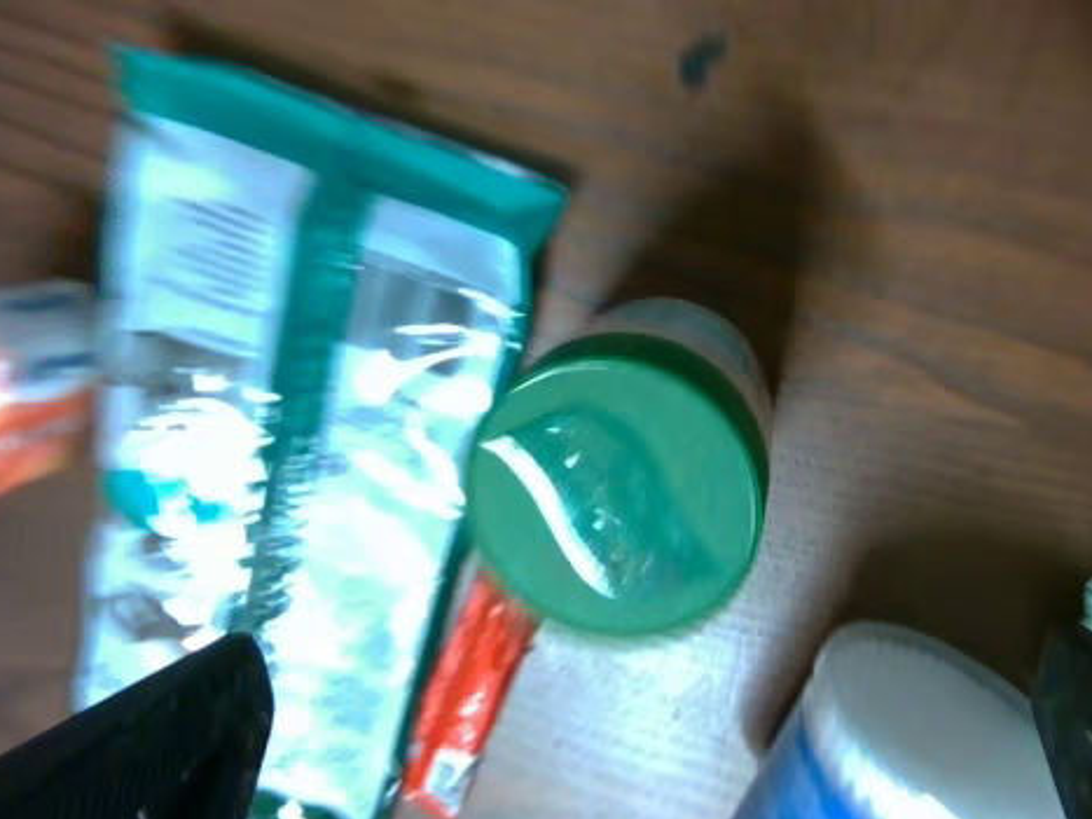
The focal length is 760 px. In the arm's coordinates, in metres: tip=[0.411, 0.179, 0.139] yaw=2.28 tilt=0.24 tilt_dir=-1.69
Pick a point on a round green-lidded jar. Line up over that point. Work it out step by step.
Round green-lidded jar: pixel (623, 445)
Where the gripper would land: (689, 519)
Gap right in the image ≈ -0.013 m
Gap up in the image ≈ 0.015 m
Image right, in the arm's axes = (cos(yaw), sin(yaw)) = (cos(2.28), sin(2.28)) = (-0.651, 0.759)
Image up, in the arm's axes = (-sin(yaw), cos(yaw)) = (-0.759, -0.651)
Move = gap right × image right + gap up × image up = -0.013 × (-0.651, 0.759) + 0.015 × (-0.759, -0.651) = (-0.003, -0.020) m
New position = tip + move = (0.411, 0.179) + (-0.003, -0.020) = (0.408, 0.159) m
Distance to move = √((-0.003)² + (-0.020)²) = 0.02022 m
Lined up to begin with (within 0.02 m)? 0.02022 ≥ 0.02, so no
